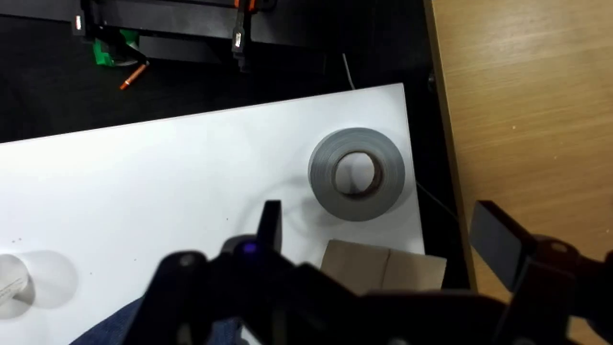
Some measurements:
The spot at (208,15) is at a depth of 20.7 in.
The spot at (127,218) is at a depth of 21.7 in.
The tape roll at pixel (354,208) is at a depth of 22.3 in.
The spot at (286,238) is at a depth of 23.1 in.
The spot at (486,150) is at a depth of 22.5 in.
